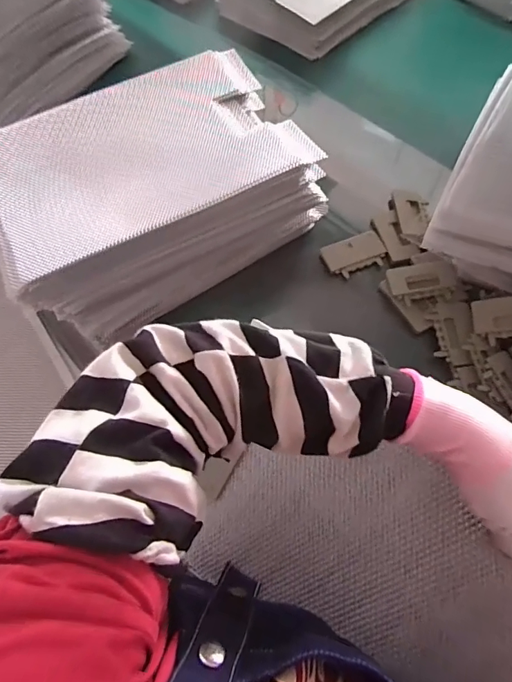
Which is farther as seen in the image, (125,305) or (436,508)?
(125,305)

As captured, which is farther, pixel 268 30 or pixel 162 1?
pixel 162 1

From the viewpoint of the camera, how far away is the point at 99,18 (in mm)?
779

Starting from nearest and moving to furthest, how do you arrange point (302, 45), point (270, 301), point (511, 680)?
point (511, 680), point (270, 301), point (302, 45)

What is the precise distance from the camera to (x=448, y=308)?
22.31 inches

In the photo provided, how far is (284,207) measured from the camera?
0.544 metres

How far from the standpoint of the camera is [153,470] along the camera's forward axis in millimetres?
225

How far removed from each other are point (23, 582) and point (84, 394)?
10.3 centimetres

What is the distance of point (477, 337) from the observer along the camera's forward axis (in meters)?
0.530

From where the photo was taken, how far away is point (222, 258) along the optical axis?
57.4 centimetres

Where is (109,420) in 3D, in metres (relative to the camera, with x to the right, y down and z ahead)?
(-0.079, 0.043, 0.237)

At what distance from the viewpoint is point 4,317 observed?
55.9 centimetres

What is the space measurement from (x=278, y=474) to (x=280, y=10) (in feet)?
2.670

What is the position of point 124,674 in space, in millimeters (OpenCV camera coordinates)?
(-54, 136, 180)

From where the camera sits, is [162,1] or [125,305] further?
[162,1]

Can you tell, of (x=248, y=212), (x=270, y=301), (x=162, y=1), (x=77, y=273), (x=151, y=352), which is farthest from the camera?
(x=162, y=1)

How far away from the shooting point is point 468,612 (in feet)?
1.109

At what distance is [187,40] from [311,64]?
0.263 meters

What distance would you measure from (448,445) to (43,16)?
0.872 meters

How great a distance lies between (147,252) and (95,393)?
27.2 cm

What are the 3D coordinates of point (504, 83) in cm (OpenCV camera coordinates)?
(36.1, -37.5, 64.1)

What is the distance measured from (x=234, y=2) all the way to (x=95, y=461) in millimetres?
967

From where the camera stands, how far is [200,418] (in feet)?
0.861
